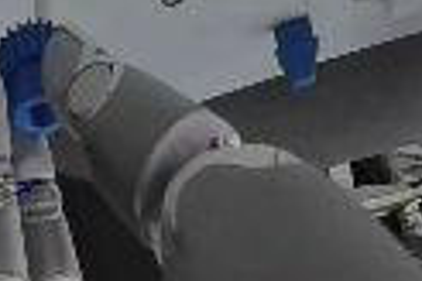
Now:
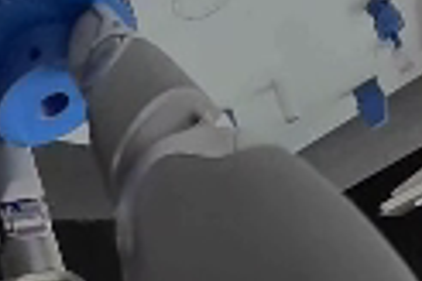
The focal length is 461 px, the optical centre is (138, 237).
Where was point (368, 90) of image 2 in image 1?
[295, 28]
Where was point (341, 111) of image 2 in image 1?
[249, 58]
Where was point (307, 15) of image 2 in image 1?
out of view
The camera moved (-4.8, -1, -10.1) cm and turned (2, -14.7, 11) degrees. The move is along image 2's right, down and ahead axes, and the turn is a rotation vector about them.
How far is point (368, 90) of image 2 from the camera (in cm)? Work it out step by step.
Match in image 1: (295, 28)
Lens distortion: too large to triangulate
Depth by eye ≈ 28.0 cm
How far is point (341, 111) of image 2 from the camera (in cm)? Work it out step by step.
Match in image 1: (249, 58)
Lens distortion: too large to triangulate
Depth by eye ≈ 32.0 cm
